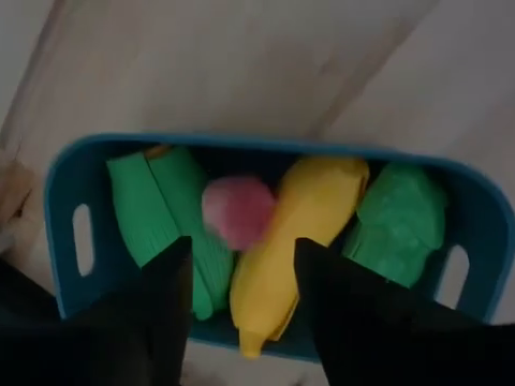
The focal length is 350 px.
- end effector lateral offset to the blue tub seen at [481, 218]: Right by 7.4 cm.
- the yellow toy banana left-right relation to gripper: Right.
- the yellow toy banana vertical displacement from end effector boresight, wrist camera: Up by 1.8 cm.
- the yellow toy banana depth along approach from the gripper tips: 2.2 cm.
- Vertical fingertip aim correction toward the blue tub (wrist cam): Up.
